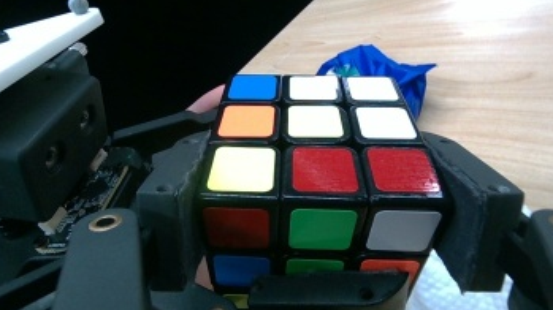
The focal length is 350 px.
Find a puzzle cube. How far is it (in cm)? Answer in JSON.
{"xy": [317, 182], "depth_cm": 6.8}
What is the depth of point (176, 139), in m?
0.146
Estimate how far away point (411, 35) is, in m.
0.370
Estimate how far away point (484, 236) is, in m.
0.064
